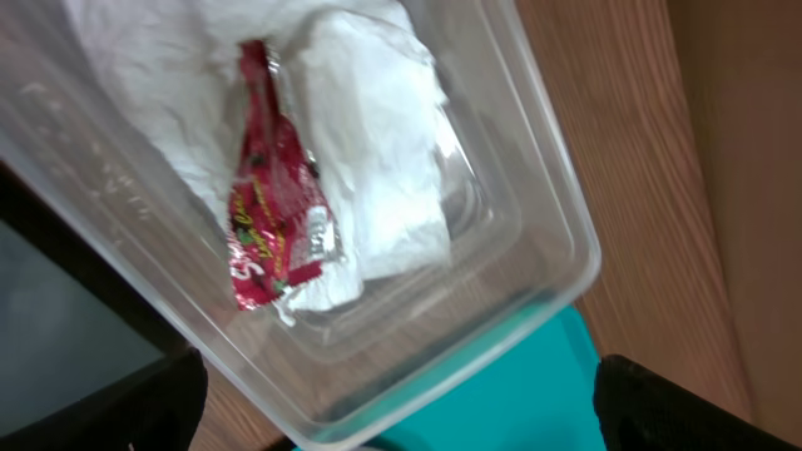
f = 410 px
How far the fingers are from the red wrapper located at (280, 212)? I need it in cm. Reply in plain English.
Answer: Estimated at 14.0 centimeters.
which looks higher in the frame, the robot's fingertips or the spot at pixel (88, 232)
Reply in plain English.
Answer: The spot at pixel (88, 232) is higher in the frame.
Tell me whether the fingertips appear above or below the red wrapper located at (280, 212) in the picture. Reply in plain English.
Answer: The fingertips appear below the red wrapper located at (280, 212) in the picture.
